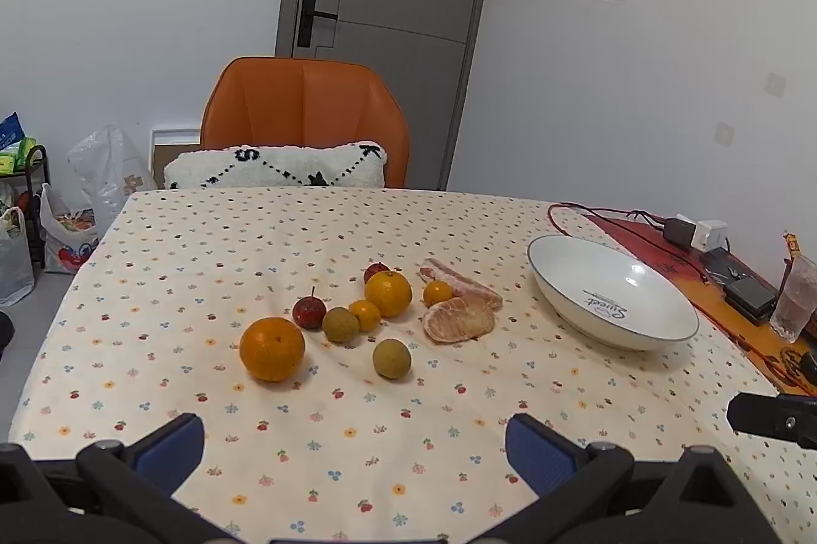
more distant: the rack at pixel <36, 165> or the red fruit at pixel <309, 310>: the rack
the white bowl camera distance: 481 millimeters
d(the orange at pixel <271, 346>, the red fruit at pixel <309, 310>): 71 millimeters
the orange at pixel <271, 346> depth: 286 millimeters
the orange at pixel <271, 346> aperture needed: 42 millimeters
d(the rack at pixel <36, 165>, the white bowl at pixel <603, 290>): 2007 millimeters
